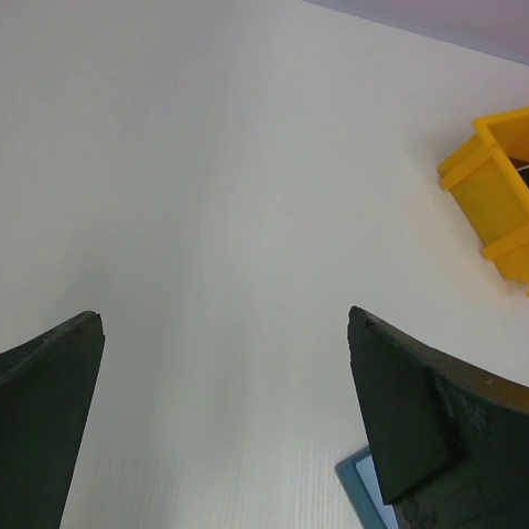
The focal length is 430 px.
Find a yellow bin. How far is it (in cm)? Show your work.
Pixel: (496, 187)
Edge pixels: (503, 112), (503, 277)
Apparent span = 277 - 112 = 165 px
True span ~ 16.9 cm
Depth = focal length * true span / apparent span = 430 * 16.9 / 165 = 44.0 cm
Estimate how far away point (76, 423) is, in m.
0.124
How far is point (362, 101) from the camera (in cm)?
51.4
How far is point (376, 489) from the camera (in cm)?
34.6
